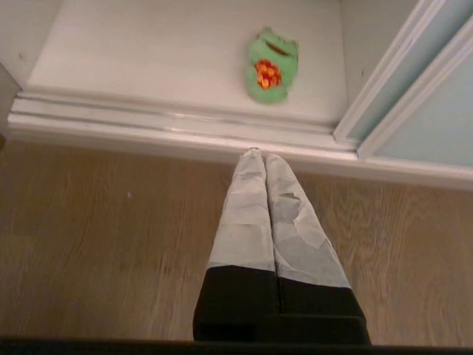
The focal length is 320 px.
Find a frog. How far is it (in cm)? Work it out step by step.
Location: (273, 51)
Endpoints: (268, 103), (276, 33)
Size in the image = √((276 - 268)² + (103 - 33)²) = 70 px
Real size ≈ 16.4 cm
Depth = focal length × real size / size in the image = 320 × 16.4 / 70 = 75.0 cm
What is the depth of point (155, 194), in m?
0.72
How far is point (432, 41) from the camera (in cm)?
45.4
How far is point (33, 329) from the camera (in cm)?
60.0
